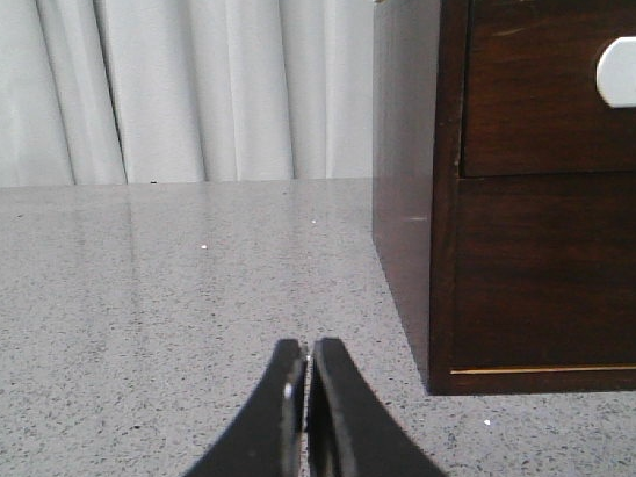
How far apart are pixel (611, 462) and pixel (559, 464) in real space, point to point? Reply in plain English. Best guess: 2.2 centimetres.
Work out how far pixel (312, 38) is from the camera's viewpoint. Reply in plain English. Close to 73.6 centimetres.
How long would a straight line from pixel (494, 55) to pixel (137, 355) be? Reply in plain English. Around 26.5 centimetres, point to point.
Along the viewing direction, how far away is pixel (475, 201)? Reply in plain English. Depth: 27.2 centimetres.
